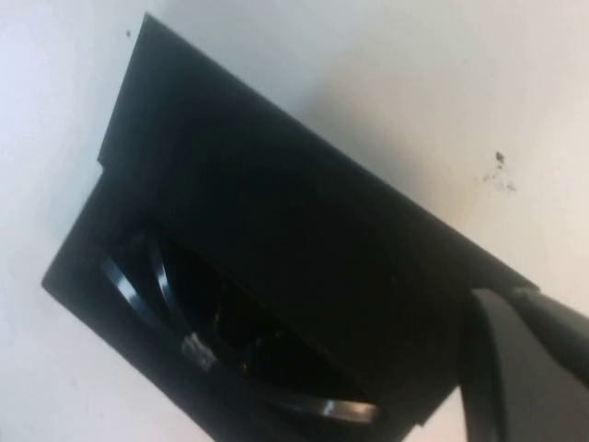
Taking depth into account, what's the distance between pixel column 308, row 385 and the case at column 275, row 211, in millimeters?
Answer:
Approximately 72 millimeters
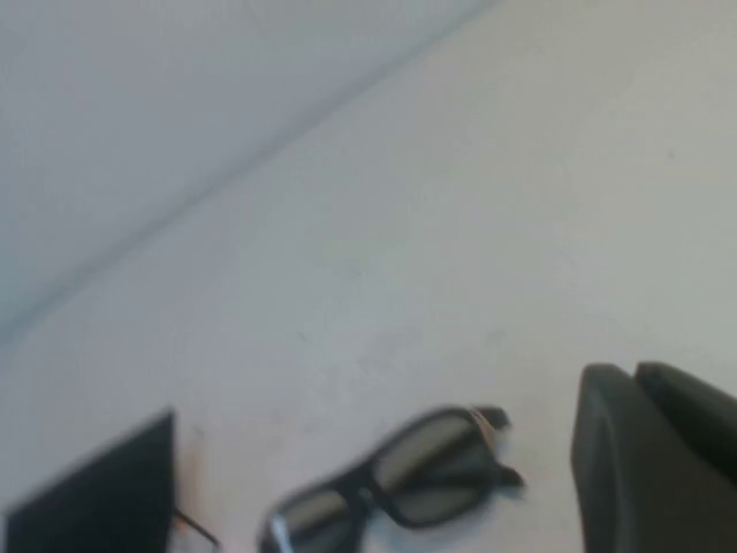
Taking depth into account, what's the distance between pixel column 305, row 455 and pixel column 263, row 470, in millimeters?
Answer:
Approximately 32 millimeters
